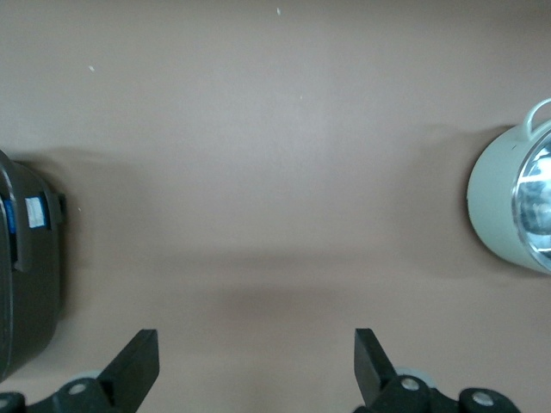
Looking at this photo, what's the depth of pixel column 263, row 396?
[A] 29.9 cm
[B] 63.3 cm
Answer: B
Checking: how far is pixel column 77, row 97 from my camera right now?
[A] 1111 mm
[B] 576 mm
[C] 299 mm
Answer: B
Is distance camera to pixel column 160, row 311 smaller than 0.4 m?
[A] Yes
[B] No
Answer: B
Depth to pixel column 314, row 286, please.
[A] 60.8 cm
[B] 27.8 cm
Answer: A
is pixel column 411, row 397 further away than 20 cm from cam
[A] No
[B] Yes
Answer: A
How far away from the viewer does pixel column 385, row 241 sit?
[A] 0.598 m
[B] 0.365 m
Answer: A
